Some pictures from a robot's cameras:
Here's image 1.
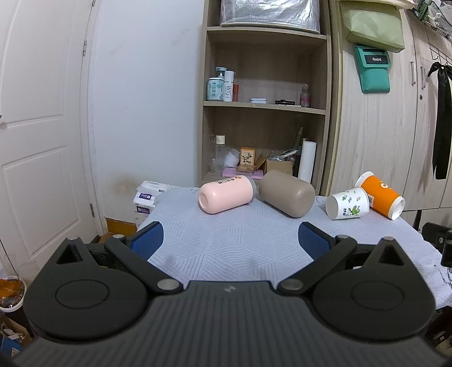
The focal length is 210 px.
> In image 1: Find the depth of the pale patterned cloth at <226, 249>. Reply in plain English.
Its depth is about 12.0 inches.
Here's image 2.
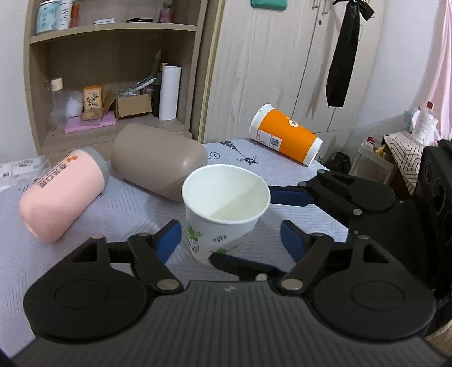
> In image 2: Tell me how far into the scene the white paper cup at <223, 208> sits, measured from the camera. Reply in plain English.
The white paper cup at <223, 208> sits about 7.7 inches away.
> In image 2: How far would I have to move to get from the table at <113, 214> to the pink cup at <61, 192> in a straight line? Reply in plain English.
Close to 2.7 inches.
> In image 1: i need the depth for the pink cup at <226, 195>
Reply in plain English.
15.8 inches from the camera.
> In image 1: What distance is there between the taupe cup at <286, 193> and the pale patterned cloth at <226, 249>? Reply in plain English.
Approximately 6.6 inches.
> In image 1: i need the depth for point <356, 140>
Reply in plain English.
25.6 inches, roughly.
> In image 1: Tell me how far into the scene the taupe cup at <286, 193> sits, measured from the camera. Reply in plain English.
15.7 inches.
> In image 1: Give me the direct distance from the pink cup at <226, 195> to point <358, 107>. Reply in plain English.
Close to 22.8 inches.
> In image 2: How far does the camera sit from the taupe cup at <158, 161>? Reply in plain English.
Maybe 8.6 inches.
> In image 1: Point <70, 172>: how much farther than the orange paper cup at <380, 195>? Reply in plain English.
Point <70, 172> is farther by 24.3 inches.
